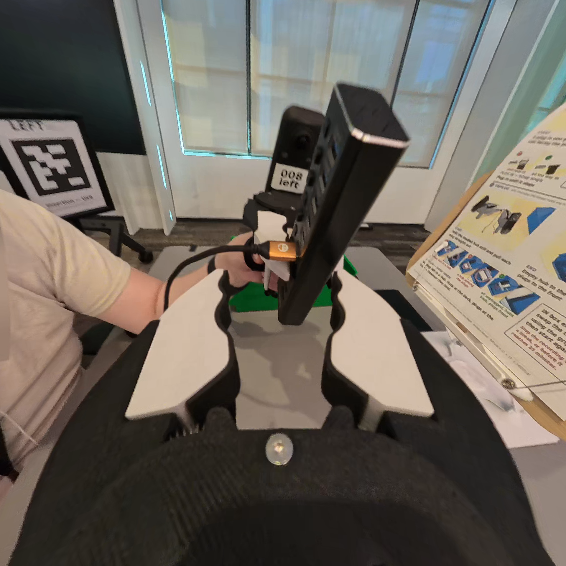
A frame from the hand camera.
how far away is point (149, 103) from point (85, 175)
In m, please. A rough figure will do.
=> 1.91 meters
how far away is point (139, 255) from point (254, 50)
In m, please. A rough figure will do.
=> 2.16 meters
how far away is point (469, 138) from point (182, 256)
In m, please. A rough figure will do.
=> 3.48 meters
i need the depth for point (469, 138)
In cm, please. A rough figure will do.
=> 269 centimeters
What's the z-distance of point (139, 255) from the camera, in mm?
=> 2003 millimeters
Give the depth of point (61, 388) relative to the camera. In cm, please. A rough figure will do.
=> 37 centimeters
